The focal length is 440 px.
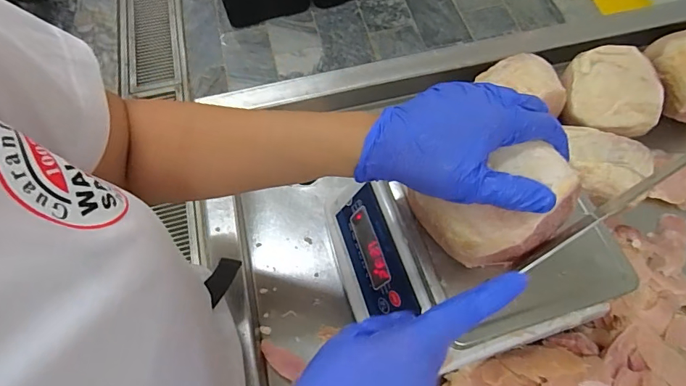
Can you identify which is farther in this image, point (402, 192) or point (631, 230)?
point (631, 230)

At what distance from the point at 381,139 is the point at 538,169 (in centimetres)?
11.2

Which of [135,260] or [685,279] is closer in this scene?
[135,260]

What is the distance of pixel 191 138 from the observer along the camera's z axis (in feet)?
1.08

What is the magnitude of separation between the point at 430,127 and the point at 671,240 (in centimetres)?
42.1

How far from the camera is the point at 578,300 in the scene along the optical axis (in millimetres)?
365

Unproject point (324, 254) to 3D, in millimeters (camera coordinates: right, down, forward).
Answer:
(-23, 77, 548)

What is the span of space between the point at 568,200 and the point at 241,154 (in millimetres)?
238

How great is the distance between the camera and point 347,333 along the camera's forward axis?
27.3 centimetres

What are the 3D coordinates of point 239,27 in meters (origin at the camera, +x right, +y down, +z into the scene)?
(-0.441, -0.704, 1.865)

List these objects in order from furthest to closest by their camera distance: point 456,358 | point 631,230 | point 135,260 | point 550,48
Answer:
point 550,48, point 631,230, point 456,358, point 135,260

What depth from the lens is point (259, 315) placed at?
505 mm

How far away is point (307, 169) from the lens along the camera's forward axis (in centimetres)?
32.6

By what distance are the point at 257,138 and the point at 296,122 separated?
0.03m

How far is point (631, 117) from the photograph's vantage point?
1.843 feet

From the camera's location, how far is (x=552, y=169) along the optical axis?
30.6 centimetres

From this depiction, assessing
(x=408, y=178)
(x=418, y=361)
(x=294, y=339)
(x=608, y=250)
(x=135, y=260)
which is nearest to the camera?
(x=135, y=260)

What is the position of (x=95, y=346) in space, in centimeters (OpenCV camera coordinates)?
(-10.9, 6.7, 19.2)

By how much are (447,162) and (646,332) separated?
37.1 cm

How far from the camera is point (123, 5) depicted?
2.07 m

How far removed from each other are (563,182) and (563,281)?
4.47 inches

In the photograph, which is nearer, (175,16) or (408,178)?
(408,178)

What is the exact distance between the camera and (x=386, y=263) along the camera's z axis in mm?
455
